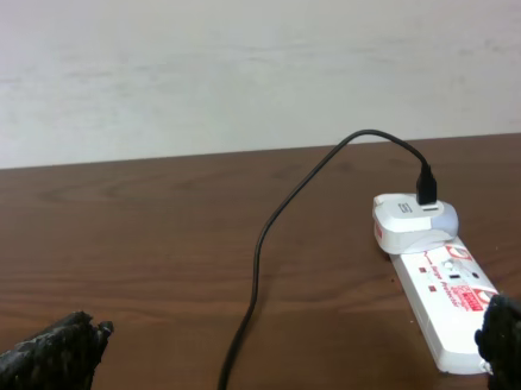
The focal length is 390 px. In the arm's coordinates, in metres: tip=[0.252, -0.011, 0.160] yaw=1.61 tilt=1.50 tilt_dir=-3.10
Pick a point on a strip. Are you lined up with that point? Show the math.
Strip: pixel (449, 309)
Spot straight below the gripper: below the picture
Error right in the picture ≈ 0.118 m
Error up in the picture ≈ 0.146 m
Picture right, in the arm's axes = (cos(yaw), sin(yaw)) = (cos(1.61), sin(1.61)) = (-0.039, 0.999)
Picture up, in the arm's axes = (-sin(yaw), cos(yaw)) = (-0.999, -0.039)
Move = error right · picture right + error up · picture up = 0.118 · (-0.039, 0.999) + 0.146 · (-0.999, -0.039) = (-0.150, 0.112) m
Goal = tip + move = (0.252, -0.011) + (-0.150, 0.112) = (0.102, 0.101) m
Distance to move = √((-0.150)² + 0.112²) = 0.187 m
Lined up (within 0.02 m)? 0.187 ≥ 0.02, so no
